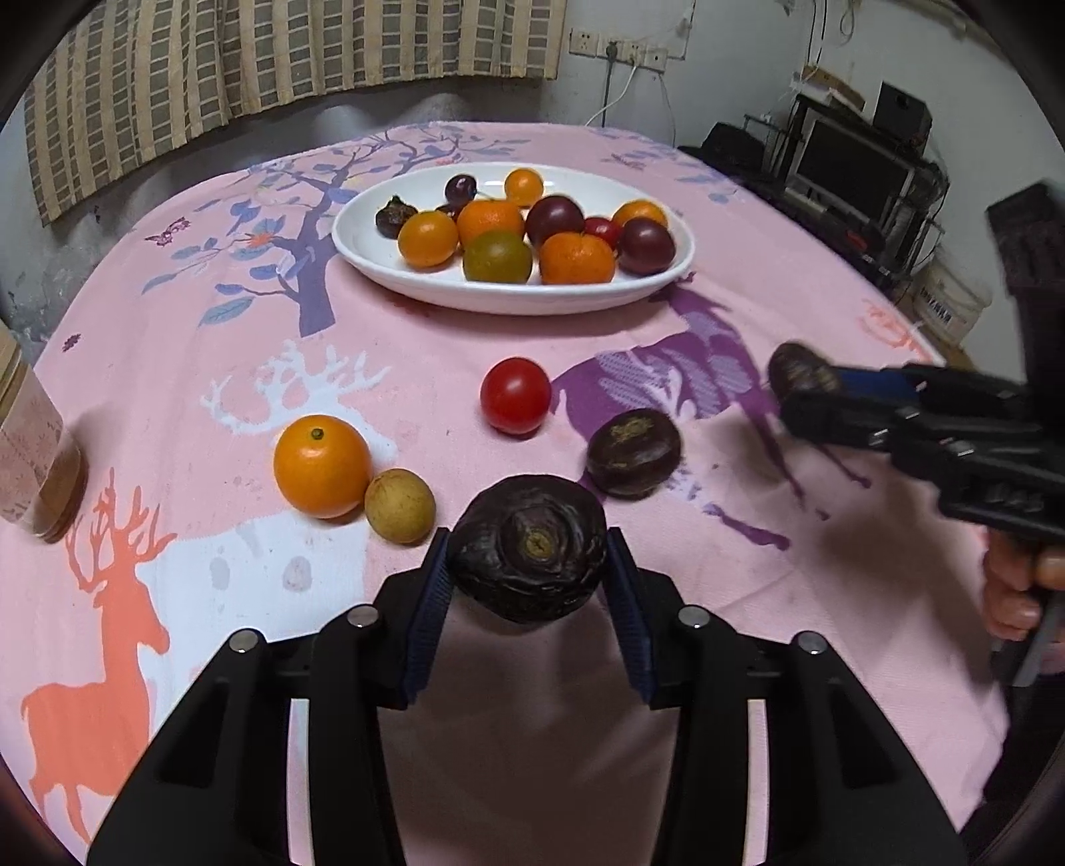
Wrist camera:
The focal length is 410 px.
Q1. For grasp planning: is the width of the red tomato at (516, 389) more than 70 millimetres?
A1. no

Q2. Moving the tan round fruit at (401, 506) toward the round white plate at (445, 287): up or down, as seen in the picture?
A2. up

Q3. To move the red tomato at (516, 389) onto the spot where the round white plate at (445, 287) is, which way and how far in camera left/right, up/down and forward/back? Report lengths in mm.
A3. 34 millimetres left, 51 millimetres up, 20 millimetres forward

